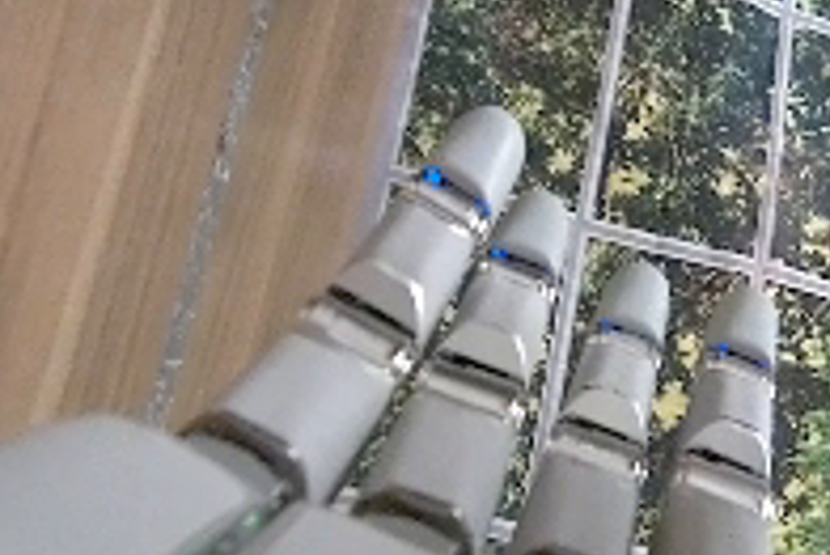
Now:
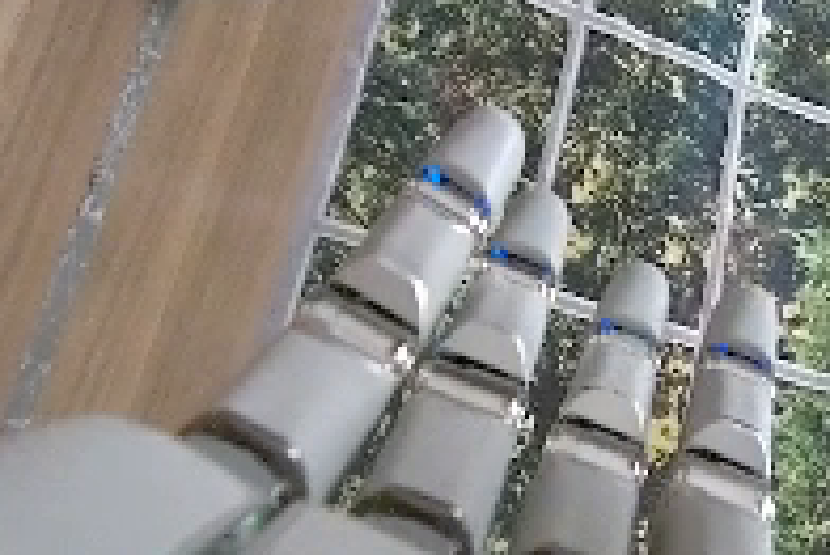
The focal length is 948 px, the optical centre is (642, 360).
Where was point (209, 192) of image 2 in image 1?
[305, 148]
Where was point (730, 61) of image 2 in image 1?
out of view
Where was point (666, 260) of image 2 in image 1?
[721, 190]
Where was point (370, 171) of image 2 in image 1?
[436, 118]
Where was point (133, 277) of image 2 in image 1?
[250, 229]
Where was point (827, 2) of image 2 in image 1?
out of view
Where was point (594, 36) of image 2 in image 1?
out of view
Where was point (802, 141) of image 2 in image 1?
out of view
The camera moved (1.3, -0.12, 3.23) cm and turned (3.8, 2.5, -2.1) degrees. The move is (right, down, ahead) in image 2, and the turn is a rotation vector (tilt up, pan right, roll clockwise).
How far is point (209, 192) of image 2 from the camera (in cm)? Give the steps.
Match in image 1: (305, 148)
Lens distortion: small, but non-square pixels can throw off triangulation
Estimated depth ~ 41.6 cm
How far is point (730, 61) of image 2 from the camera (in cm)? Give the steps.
Match in image 1: out of view, so can't triangulate
Estimated depth ~ 71.9 cm
